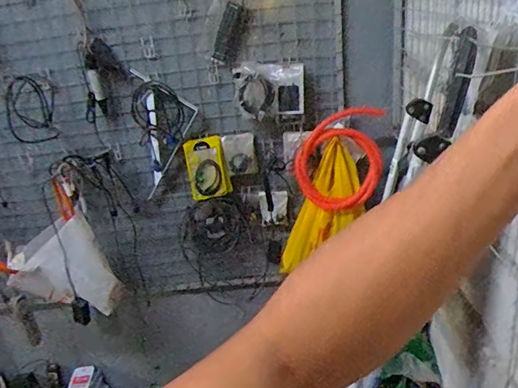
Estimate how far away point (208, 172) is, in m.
1.48
